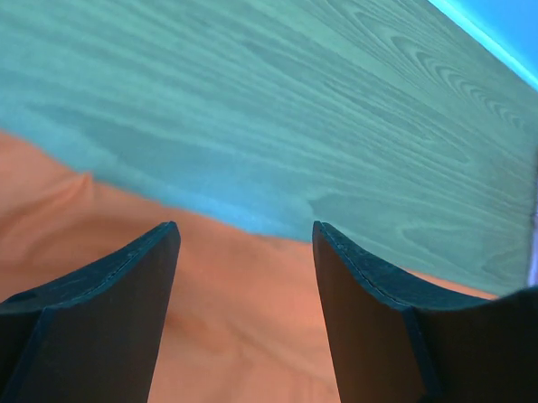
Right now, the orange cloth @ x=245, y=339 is 10.3 centimeters from the gripper tips.
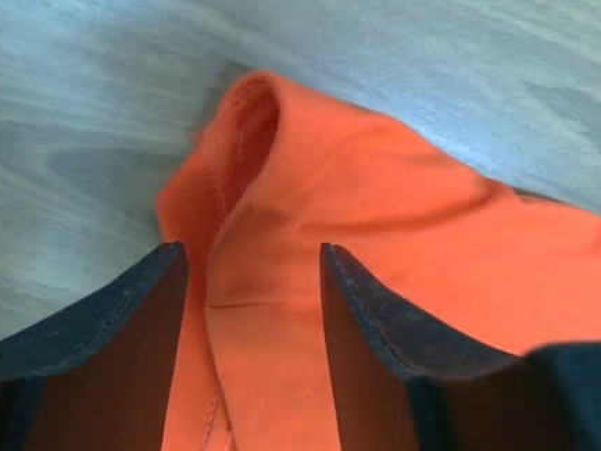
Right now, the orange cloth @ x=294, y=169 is 3.0 centimeters from the gripper tips.
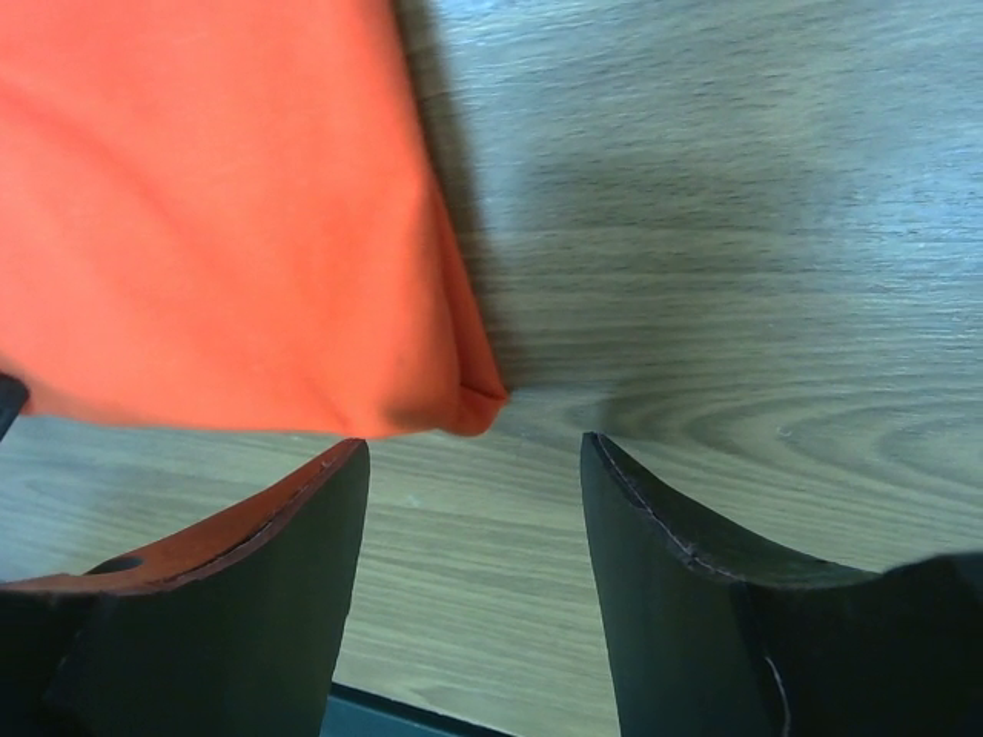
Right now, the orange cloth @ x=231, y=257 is 8.0 centimeters from the gripper tips.
